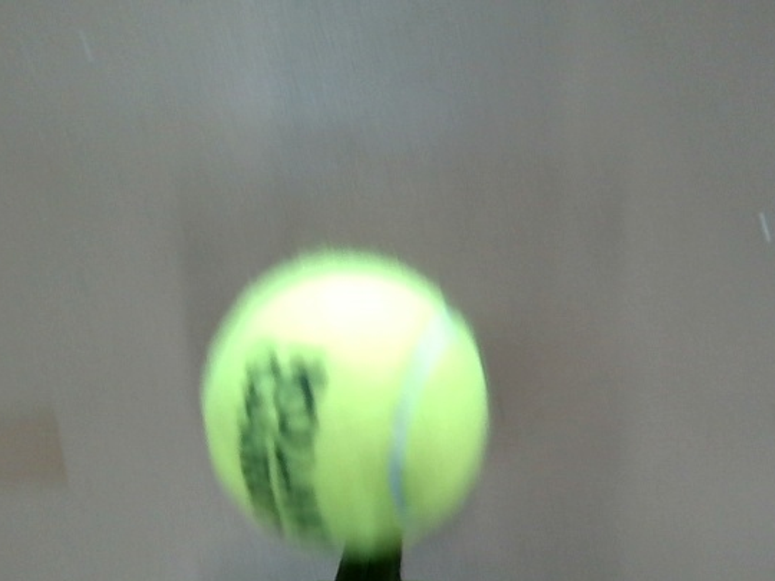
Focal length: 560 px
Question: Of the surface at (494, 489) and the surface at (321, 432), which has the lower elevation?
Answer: surface at (494, 489)

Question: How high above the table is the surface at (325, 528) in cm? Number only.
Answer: 5.7

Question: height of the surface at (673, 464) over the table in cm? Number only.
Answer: 0.0

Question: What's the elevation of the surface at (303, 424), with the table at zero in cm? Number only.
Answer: 6.0

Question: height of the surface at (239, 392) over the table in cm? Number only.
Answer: 5.4

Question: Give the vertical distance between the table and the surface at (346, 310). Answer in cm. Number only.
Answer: 5.1

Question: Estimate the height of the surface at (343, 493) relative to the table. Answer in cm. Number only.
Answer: 5.9

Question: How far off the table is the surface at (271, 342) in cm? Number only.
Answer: 5.3

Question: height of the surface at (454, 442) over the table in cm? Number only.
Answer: 5.1

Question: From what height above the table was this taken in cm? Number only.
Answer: 16.5

